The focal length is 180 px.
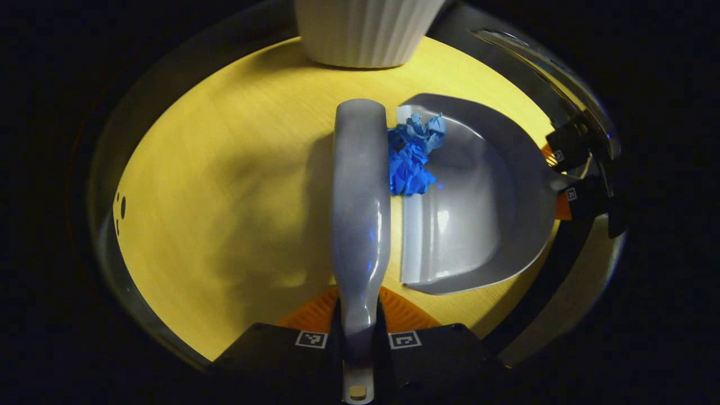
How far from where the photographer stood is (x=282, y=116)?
0.465 feet

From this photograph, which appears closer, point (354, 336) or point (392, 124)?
point (354, 336)

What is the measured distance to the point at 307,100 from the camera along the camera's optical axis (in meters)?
0.146

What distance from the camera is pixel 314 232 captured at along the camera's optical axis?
0.130m

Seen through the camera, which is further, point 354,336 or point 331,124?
point 331,124

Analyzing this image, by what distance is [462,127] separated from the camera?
0.520 ft

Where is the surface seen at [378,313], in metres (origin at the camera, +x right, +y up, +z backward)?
(0.011, -0.072, -0.089)

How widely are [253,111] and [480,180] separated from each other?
0.248m

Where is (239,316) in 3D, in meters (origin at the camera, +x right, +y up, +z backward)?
(-0.115, -0.121, -0.112)

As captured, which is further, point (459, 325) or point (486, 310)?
point (486, 310)

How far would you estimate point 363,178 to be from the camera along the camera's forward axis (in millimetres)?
92

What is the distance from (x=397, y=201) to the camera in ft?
0.458

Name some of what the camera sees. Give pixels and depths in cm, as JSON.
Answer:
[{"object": "counter", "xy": [225, 186], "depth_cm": 12.9}, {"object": "broom", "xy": [360, 196], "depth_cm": 9.1}]

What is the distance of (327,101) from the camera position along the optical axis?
0.147m

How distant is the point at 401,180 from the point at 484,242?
0.110 metres

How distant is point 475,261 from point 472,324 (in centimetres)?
9.3

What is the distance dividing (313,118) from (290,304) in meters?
0.184

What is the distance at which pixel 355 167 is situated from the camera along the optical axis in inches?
3.67
